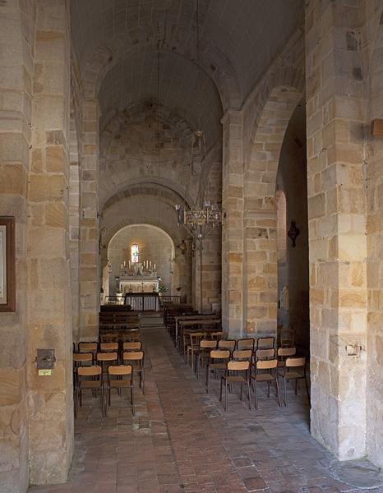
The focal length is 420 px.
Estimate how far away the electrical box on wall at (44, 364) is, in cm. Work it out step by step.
Endpoints: (45, 348), (45, 376)
Physical span ≈ 28.3 cm
Span in the image = 376 − 348 = 28 px
Distance from the camera = focal length × physical span / span in the image = 420 × 28.3 / 28 = 424.5 cm
